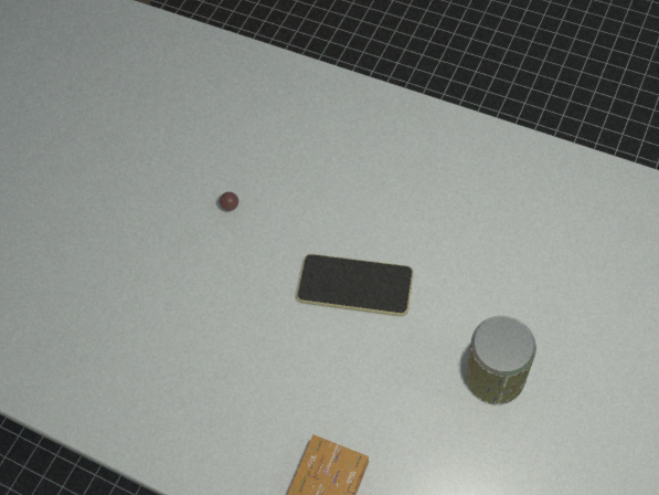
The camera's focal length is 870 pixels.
Q: the ball seen at (x=229, y=201) further from lens than the can seen at (x=499, y=359)
A: yes
Q: Can you tell how far the phone seen at (x=355, y=284) is from the camera? Use cm. A rough figure will do. Reply in plain English.
A: The phone seen at (x=355, y=284) sits about 116 centimetres away.
Q: how far the phone seen at (x=355, y=284) from the spot at pixel (x=266, y=486)
Use cm. A rough figure will do. Reply in plain English.
A: It's about 28 centimetres.
